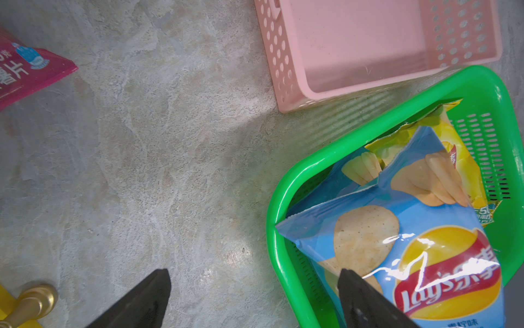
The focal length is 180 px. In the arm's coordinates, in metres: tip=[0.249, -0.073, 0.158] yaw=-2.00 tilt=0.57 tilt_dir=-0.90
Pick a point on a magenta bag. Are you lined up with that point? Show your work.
Magenta bag: at (39, 75)
Going straight down, the gripper lands at: (223, 215)
Error right in the picture: about -0.162 m
Error up in the picture: about 0.129 m
Picture right, in the arm's axes = (cos(yaw), sin(yaw)) = (cos(-2.00), sin(-2.00)) = (-0.416, -0.909)
Picture up, in the arm's axes = (-sin(yaw), cos(yaw)) = (0.909, -0.416)
Move = error right * picture right + error up * picture up = -0.162 * (-0.416, -0.909) + 0.129 * (0.909, -0.416) = (0.185, 0.094) m
Goal = tip + move = (0.249, -0.073) + (0.185, 0.094) = (0.434, 0.021) m
Distance to move = sqrt(0.185^2 + 0.094^2) = 0.208 m
Lined up (within 0.02 m)? 0.208 >= 0.02, so no
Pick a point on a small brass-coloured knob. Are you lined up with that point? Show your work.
Small brass-coloured knob: at (41, 306)
Going straight down, the gripper lands at: (223, 215)
Error right in the picture: about -0.176 m
Error up in the picture: about -0.070 m
Picture right, in the arm's axes = (cos(yaw), sin(yaw)) = (cos(-2.00), sin(-2.00)) = (-0.416, -0.909)
Picture up, in the arm's axes = (-sin(yaw), cos(yaw)) = (0.909, -0.416)
Move = error right * picture right + error up * picture up = -0.176 * (-0.416, -0.909) + (-0.070) * (0.909, -0.416) = (0.010, 0.189) m
Goal = tip + move = (0.249, -0.073) + (0.010, 0.189) = (0.259, 0.116) m
Distance to move = sqrt(0.010^2 + 0.189^2) = 0.189 m
Lined up (within 0.02 m)? 0.189 >= 0.02, so no
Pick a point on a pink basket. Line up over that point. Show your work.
Pink basket: at (344, 48)
Going straight down, the gripper lands at: (223, 215)
Error right in the picture: about 0.181 m
Error up in the picture: about 0.230 m
Picture right, in the arm's axes = (cos(yaw), sin(yaw)) = (cos(-2.00), sin(-2.00)) = (-0.416, -0.909)
Picture up, in the arm's axes = (-sin(yaw), cos(yaw)) = (0.909, -0.416)
Move = error right * picture right + error up * picture up = 0.181 * (-0.416, -0.909) + 0.230 * (0.909, -0.416) = (0.134, -0.260) m
Goal = tip + move = (0.249, -0.073) + (0.134, -0.260) = (0.383, -0.333) m
Distance to move = sqrt(0.134^2 + (-0.260)^2) = 0.292 m
Already lined up (within 0.02 m)? 0.292 >= 0.02, so no
